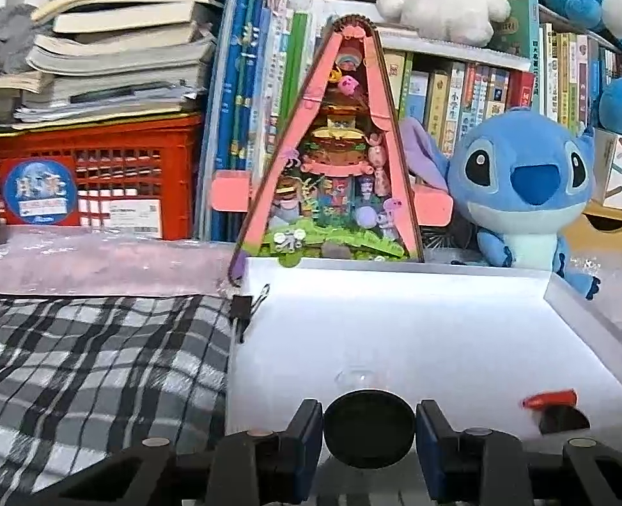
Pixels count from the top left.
[request] Seen from the camera, which is farther off, the black round lid @ (369, 429) or the spot at (203, 236)? Answer in a sentence.
[reply] Depth comparison of the black round lid @ (369, 429) and the spot at (203, 236): the farther is the spot at (203, 236).
[request] So how much further back is the spot at (248, 57) than the spot at (326, 316), then? Answer in a sentence.
[reply] The range offset of the spot at (248, 57) beyond the spot at (326, 316) is 8.2 centimetres.
[request] What is the true 3D distance from the black round lid @ (369, 429) to the spot at (248, 57)? Answer in a sentence.
[reply] As the crow flies, the black round lid @ (369, 429) to the spot at (248, 57) is 40.5 centimetres.
[request] The spot at (510, 59) is less than 20 centimetres from camera, true? Return a boolean.
[reply] False
[request] I'd like to know the distance between the spot at (86, 130) and the spot at (203, 236). Answer in a sentence.
[reply] The estimated distance from the spot at (203, 236) to the spot at (86, 130) is 17.3 centimetres.
[request] In this image, is the spot at (193, 258) over 70 centimetres away from the camera? Return a boolean.
[reply] False
[request] Determine the distance from the spot at (326, 316) to the spot at (452, 142). Answer in a sentence.
[reply] From the spot at (326, 316) to the spot at (452, 142) it is 28.1 centimetres.
